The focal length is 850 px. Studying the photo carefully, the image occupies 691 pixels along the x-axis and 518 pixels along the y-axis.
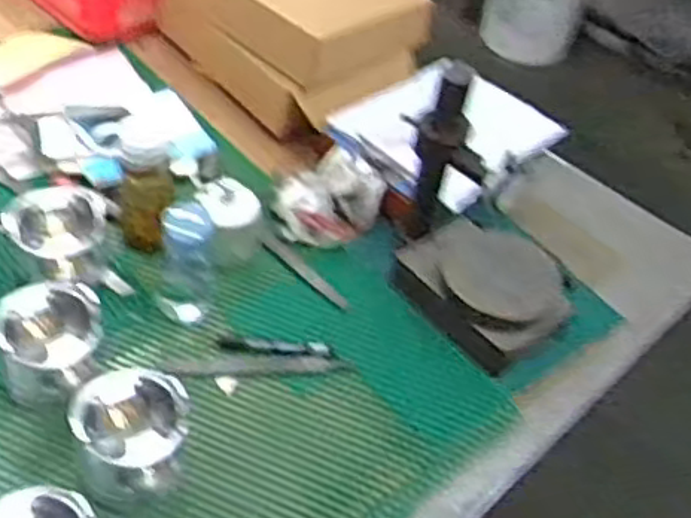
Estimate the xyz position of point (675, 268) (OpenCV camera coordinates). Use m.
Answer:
(0.560, 0.013, 1.546)

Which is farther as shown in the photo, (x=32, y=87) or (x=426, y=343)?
(x=32, y=87)

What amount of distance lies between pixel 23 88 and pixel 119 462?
0.745m

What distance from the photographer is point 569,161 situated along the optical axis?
1.527 metres

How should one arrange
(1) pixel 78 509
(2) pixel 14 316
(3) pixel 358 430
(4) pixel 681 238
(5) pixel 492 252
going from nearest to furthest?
(1) pixel 78 509 → (2) pixel 14 316 → (3) pixel 358 430 → (5) pixel 492 252 → (4) pixel 681 238

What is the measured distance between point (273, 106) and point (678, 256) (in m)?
0.734

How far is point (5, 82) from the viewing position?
1336mm

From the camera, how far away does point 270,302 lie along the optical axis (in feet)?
3.738

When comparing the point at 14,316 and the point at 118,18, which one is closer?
the point at 14,316

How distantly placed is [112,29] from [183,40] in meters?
0.145

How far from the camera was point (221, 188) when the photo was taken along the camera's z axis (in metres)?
1.129

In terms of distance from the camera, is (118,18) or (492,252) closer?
(492,252)

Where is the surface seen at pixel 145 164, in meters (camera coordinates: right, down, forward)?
(-0.260, -0.123, 1.081)

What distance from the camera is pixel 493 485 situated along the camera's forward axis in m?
1.049

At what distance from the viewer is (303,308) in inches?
45.12

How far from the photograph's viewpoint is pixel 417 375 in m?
1.095

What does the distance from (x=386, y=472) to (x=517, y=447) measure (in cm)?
16.3

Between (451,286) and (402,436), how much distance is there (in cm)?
19.7

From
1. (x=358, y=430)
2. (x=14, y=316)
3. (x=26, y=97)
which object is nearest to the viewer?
(x=14, y=316)

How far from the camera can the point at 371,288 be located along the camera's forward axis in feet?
3.913

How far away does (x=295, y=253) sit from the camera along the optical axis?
120.4 cm

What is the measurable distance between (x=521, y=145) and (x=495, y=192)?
497 millimetres

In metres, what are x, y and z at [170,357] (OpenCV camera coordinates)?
(-0.217, 0.122, 1.047)
